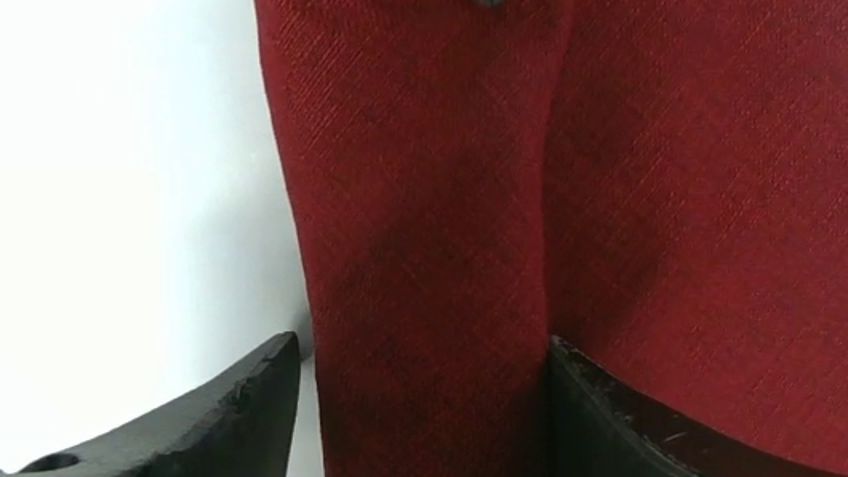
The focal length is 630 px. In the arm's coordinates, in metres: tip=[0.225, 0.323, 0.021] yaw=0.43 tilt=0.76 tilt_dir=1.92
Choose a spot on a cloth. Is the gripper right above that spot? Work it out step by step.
Cloth: at (653, 160)
Going straight down, the gripper lands at: (408, 346)
Offset right in the picture ≈ 0.059 m
Offset up in the picture ≈ 0.043 m
Picture right, in the arm's axes = (cos(yaw), sin(yaw)) = (cos(0.43), sin(0.43)) = (0.909, 0.417)
Picture up, in the arm's axes = (-sin(yaw), cos(yaw)) = (-0.417, 0.909)
Move = offset right × picture right + offset up × picture up = 0.059 × (0.909, 0.417) + 0.043 × (-0.417, 0.909) = (0.036, 0.064) m
New position = tip + move = (0.225, 0.323) + (0.036, 0.064) = (0.261, 0.387) m
Length of the move = √(0.036² + 0.064²) = 0.073 m
Lined up (within 0.02 m)? 0.073 ≥ 0.02, so no
